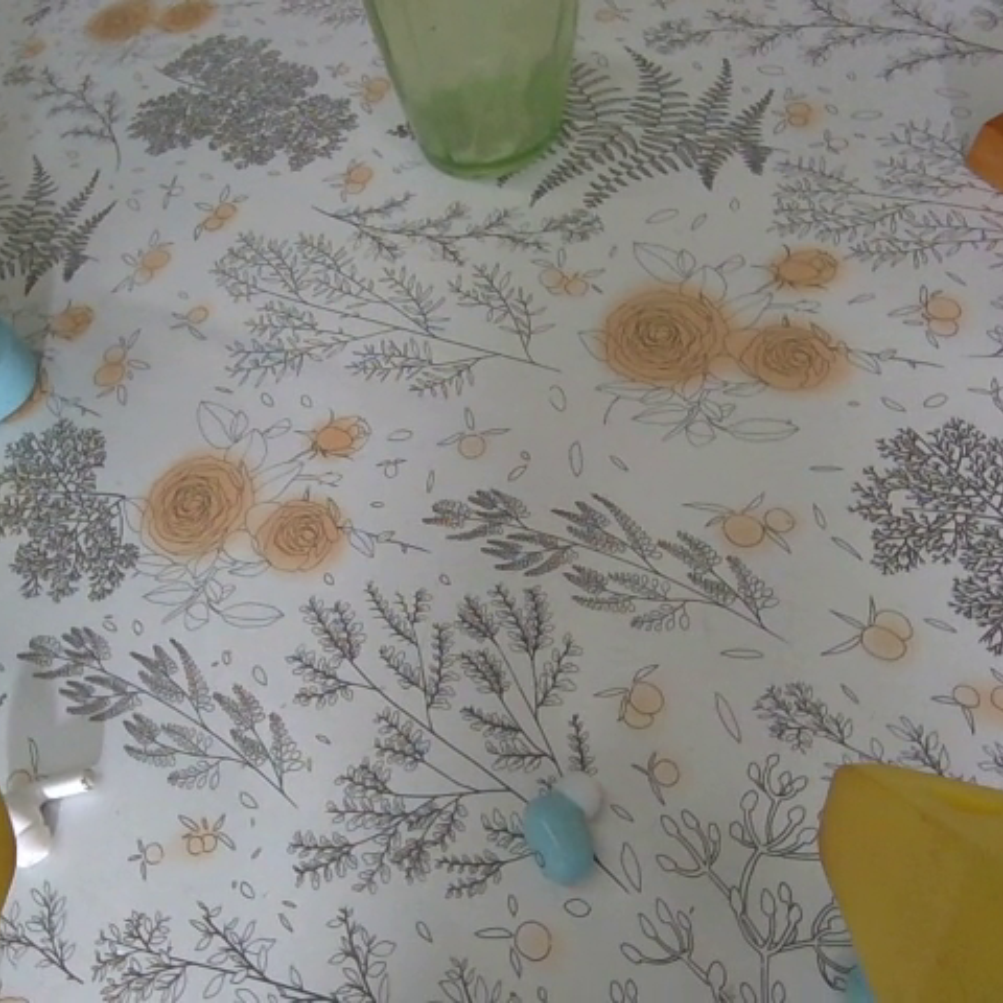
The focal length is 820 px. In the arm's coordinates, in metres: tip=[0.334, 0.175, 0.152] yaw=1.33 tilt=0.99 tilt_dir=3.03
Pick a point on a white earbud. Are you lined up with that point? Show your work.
White earbud: pixel (28, 795)
Where the gripper would land if lowered straight down: (513, 906)
Offset right in the picture ≈ -0.142 m
Offset up in the picture ≈ 0.032 m
Picture right, in the arm's axes = (cos(yaw), sin(yaw)) = (cos(1.33), sin(1.33)) = (0.238, 0.971)
Picture up, in the arm's axes = (-sin(yaw), cos(yaw)) = (-0.971, 0.238)
Move = offset right * picture right + offset up * picture up = -0.142 * (0.238, 0.971) + 0.032 * (-0.971, 0.238) = (-0.065, -0.130) m
Goal = tip + move = (0.334, 0.175) + (-0.065, -0.130) = (0.269, 0.045) m
Length of the move = sqrt((-0.065)^2 + (-0.130)^2) = 0.145 m
Lined up (within 0.02 m)? 0.145 >= 0.02, so no
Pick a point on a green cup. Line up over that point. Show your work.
Green cup: pixel (477, 67)
Where the gripper would land if lowered straight down: (513, 906)
Offset right in the picture ≈ 0.013 m, ignoring height (the point only appears left of the landing spot because of the viewpoint)
Offset up in the picture ≈ 0.258 m
Picture right, in the arm's axes = (cos(yaw), sin(yaw)) = (cos(1.33), sin(1.33)) = (0.238, 0.971)
Picture up, in the arm's axes = (-sin(yaw), cos(yaw)) = (-0.971, 0.238)
Move = offset right * picture right + offset up * picture up = 0.013 * (0.238, 0.971) + 0.258 * (-0.971, 0.238) = (-0.247, 0.074) m
Goal = tip + move = (0.334, 0.175) + (-0.247, 0.074) = (0.087, 0.249) m
Length of the move = sqrt((-0.247)^2 + 0.074^2) = 0.258 m
Already lined up (within 0.02 m)? 0.258 >= 0.02, so no
